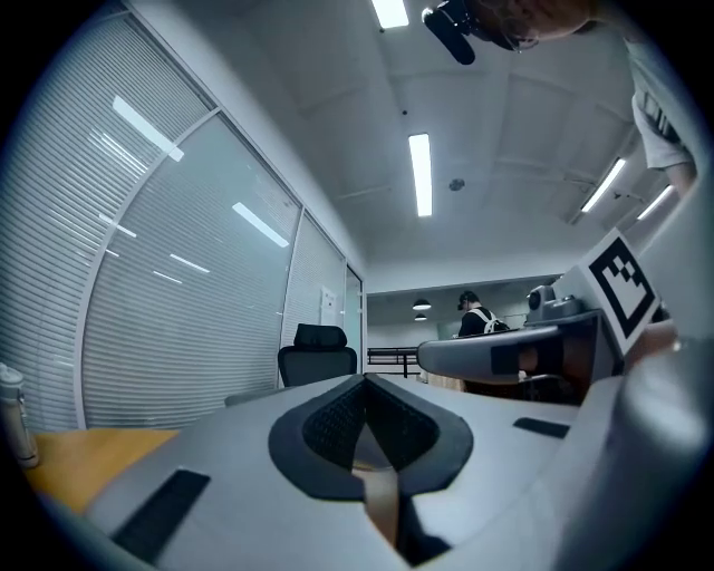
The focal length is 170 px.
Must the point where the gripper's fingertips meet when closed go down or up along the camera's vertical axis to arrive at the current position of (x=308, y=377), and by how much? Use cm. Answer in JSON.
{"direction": "down", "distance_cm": 46.1}

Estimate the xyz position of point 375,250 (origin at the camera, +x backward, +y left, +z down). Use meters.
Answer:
(-3.631, -0.349, -0.814)

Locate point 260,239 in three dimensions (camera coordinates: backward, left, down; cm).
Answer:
(-102.2, 67.2, -32.7)

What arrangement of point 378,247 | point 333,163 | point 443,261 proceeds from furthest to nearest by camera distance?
1. point 378,247
2. point 443,261
3. point 333,163

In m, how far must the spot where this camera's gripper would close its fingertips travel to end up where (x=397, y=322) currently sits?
5.82

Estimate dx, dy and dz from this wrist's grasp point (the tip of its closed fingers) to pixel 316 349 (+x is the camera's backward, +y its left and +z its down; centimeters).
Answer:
(-87.1, 27.4, 33.2)

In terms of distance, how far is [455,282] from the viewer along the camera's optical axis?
2.92 m

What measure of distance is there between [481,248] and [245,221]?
3790 mm

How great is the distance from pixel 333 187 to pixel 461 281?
277.0 cm

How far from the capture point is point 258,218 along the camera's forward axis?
1004mm

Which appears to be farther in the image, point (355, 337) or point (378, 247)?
point (378, 247)

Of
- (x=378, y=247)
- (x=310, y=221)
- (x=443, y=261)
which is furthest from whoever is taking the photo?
(x=378, y=247)

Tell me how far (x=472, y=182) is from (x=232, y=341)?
12.394 ft

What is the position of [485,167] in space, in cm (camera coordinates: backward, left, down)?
(-203.6, -208.9, -198.3)

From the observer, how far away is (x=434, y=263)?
124.52 inches

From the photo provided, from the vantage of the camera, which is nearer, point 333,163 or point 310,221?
point 310,221

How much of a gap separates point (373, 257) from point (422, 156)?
2334 millimetres

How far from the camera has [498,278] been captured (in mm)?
2662

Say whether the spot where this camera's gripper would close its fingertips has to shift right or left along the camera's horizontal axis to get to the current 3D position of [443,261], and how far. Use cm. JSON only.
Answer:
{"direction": "right", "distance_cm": 166.0}

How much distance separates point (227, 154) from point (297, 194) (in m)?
0.72

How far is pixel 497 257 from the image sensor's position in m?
2.77

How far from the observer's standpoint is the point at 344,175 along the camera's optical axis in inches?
94.47

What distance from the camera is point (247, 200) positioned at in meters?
0.91

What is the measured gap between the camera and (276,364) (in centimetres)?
102.1

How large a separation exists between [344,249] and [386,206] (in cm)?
130.3

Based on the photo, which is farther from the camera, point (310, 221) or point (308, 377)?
point (310, 221)

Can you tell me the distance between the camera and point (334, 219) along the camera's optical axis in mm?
2238
